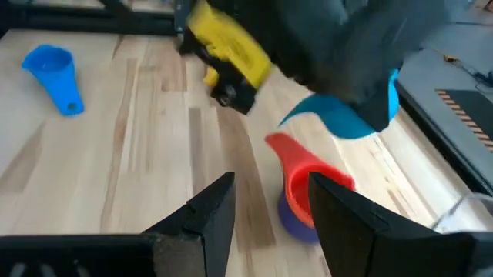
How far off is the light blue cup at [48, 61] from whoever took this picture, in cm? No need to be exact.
Approximately 38 cm

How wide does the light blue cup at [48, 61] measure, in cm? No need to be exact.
Approximately 5 cm

